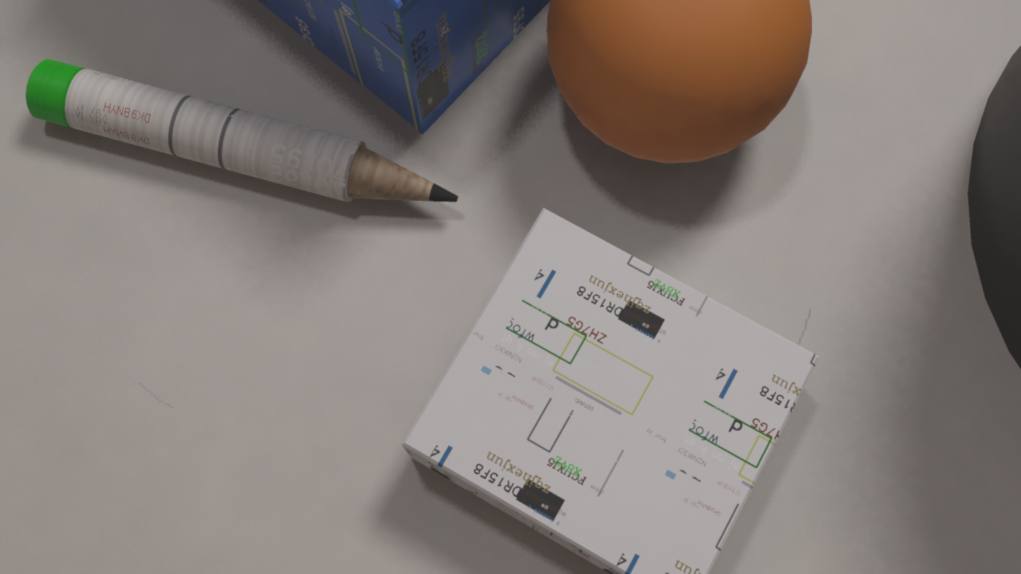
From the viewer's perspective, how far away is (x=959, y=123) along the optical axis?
353mm

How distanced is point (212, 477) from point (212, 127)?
0.102 meters

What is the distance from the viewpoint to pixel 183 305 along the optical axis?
33.8cm

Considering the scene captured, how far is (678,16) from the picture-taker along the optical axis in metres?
0.289

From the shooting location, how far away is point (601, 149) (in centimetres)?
35.1

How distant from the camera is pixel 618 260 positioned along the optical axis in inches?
12.25

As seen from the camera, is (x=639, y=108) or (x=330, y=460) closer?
(x=639, y=108)

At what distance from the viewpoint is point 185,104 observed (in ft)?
1.103

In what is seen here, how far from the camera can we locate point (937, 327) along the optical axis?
1.101 feet

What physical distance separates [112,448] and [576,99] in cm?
16.7

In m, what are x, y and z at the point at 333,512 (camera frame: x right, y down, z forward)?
(-0.051, 0.064, 0.322)

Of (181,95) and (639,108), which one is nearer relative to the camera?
(639,108)

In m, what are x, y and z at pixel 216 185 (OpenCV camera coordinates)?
(-0.091, -0.032, 0.348)

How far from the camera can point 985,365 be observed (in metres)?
0.333

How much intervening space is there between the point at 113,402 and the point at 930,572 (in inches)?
9.43

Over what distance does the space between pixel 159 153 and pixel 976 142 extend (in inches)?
10.00

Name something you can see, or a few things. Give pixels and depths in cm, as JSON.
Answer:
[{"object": "marker", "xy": [220, 135], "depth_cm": 33.3}]

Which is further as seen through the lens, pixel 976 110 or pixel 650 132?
pixel 976 110
